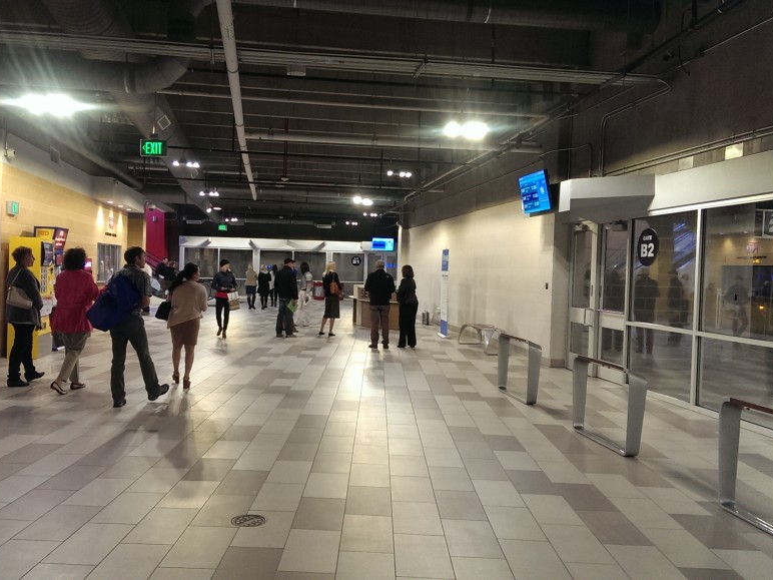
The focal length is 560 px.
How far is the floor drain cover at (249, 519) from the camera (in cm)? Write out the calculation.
Opposite edges: (231, 520), (266, 520)
Actual span ≈ 20.6 cm
Apparent span = 266 - 231 = 35 px
Depth = focal length · actual span / apparent span = 560 · 20.6 / 35 = 329.6 cm
